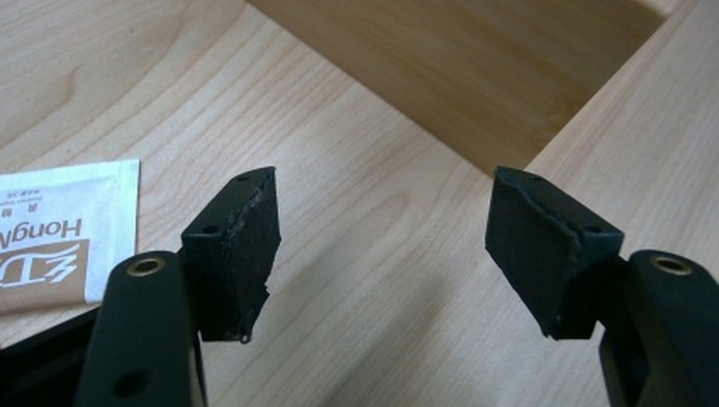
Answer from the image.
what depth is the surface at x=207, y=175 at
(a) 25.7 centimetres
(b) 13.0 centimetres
b
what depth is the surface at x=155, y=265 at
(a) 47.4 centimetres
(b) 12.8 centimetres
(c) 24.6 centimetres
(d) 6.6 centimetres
d
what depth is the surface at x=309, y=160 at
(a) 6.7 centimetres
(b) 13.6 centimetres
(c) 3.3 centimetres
b
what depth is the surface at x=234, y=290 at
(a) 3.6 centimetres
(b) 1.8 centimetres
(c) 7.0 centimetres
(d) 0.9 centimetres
c
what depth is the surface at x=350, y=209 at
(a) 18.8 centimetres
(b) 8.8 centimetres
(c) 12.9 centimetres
c
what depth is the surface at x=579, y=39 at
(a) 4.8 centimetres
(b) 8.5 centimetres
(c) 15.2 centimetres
b
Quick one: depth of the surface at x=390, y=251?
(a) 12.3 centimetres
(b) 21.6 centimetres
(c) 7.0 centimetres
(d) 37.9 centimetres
a
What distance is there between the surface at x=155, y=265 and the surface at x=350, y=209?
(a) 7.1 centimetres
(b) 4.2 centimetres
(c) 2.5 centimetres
a
